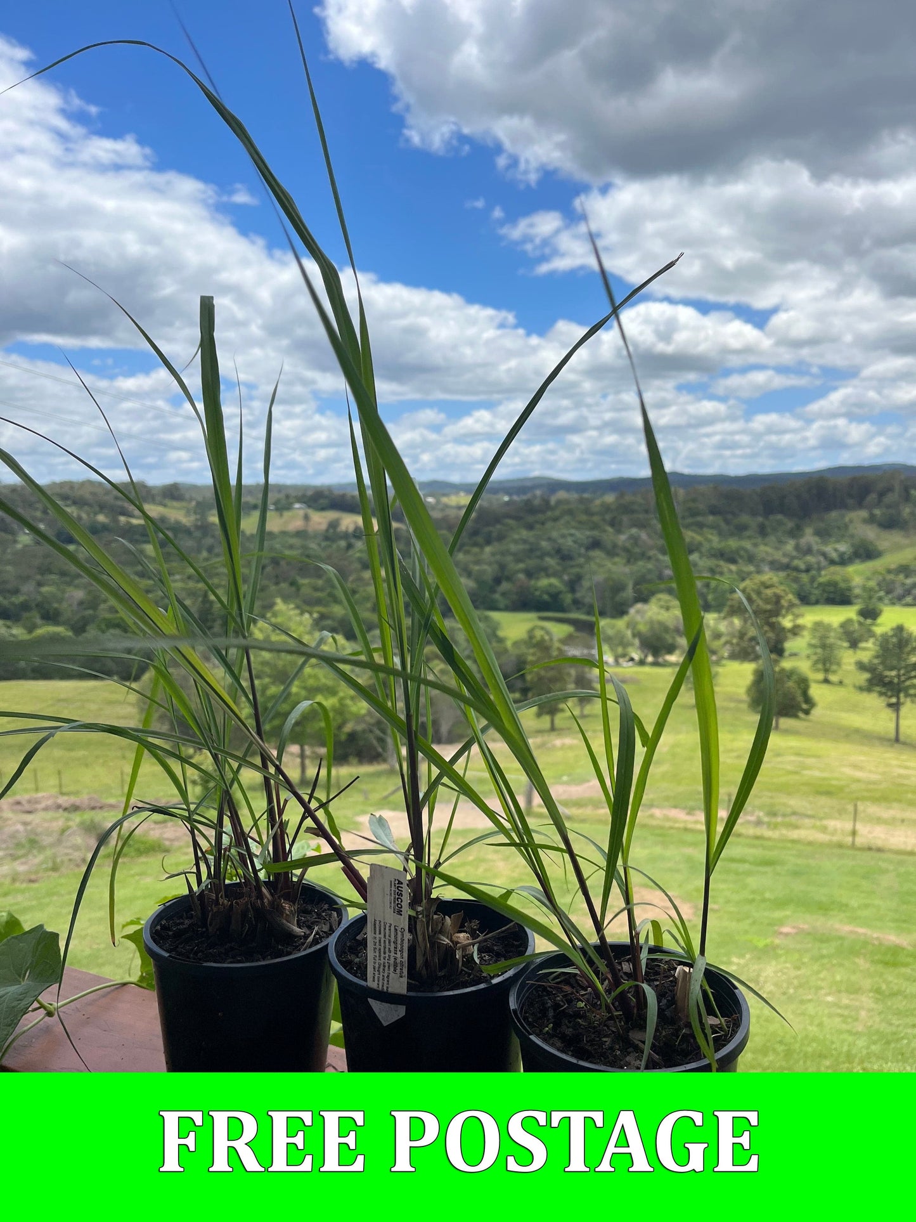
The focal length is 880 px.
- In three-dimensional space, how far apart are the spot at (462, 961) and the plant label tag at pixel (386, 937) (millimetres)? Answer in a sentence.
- My estimate is 74 mm.
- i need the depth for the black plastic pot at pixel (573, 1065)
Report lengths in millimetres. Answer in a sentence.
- It's about 497 mm away.
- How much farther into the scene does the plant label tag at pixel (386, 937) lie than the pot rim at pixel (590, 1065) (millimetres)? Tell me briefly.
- 82 mm behind.
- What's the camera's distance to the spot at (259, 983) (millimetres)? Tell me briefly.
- Estimated at 645 mm.
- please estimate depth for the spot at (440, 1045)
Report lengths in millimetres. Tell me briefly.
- 582 mm or so.
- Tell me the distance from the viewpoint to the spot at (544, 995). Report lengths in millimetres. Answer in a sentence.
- It's roughly 597 mm from the lens.
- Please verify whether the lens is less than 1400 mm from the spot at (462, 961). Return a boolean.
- true
